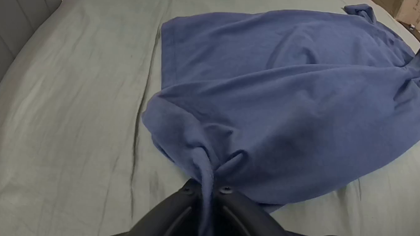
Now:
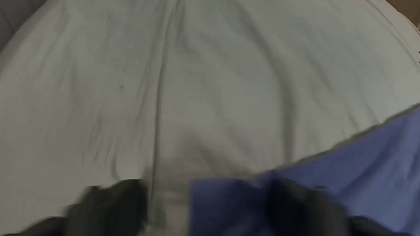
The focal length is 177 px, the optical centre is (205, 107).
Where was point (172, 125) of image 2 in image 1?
[157, 70]
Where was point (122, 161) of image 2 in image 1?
[130, 87]
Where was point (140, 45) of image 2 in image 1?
[143, 34]
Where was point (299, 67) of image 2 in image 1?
[234, 42]
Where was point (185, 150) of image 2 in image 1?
[162, 80]
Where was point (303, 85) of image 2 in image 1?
[234, 50]
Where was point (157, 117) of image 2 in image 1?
[150, 67]
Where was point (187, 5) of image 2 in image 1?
[173, 10]
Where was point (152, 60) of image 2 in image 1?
[149, 42]
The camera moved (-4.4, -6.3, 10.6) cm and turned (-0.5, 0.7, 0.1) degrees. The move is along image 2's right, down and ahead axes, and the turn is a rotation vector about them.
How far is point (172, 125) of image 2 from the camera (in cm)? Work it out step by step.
Same point in image 1: (157, 70)
Lens distortion: small
Without the rotation = (157, 70) rotated by (0.5, -0.7, -0.1) degrees = (155, 68)
Disparity in y = 68 − 125 = -57 px
Pixels from centre = 68 − 107 = -39 px
Depth = (focal length × move down − pixels from centre × move ahead) ÷ disparity = (177 × (-6.3) − (-39) × 10.6) ÷ (-57) = (-1115.1 − (-413.4)) ÷ (-57) = -701.7 ÷ (-57) = 12.3 cm
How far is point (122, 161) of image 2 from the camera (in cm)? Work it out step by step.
Same point in image 1: (130, 87)
Lens distortion: too large to triangulate
Depth ≈ 10.6 cm
